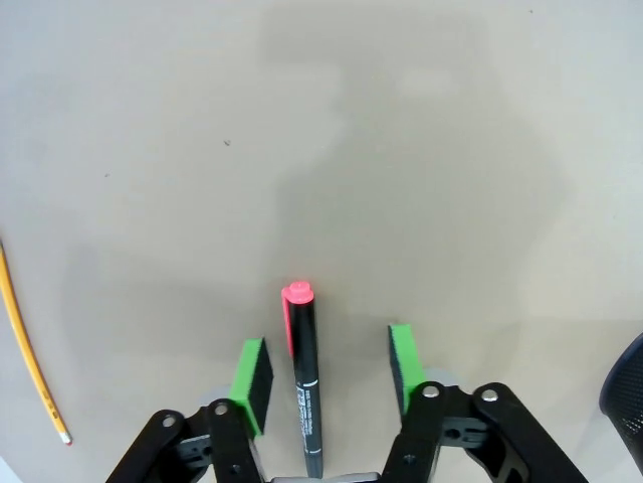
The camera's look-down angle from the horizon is 69 deg.
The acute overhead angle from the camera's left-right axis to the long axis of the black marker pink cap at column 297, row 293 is 73 deg.
